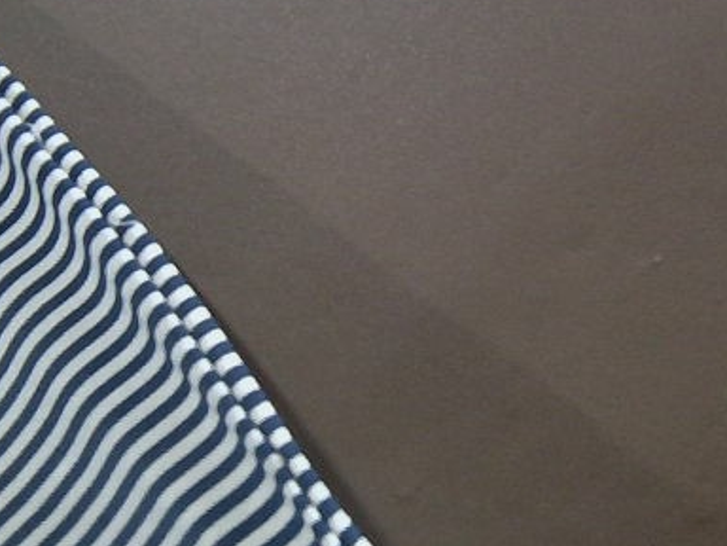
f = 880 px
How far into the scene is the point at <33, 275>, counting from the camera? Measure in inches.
8.3 inches.
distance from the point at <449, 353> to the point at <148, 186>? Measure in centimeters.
8.5 centimeters.
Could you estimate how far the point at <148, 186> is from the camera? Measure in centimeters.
21.8 centimeters.
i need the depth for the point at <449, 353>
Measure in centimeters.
19.8 centimeters.
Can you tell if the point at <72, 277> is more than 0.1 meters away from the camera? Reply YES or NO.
YES.
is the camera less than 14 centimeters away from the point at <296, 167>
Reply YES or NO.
NO.
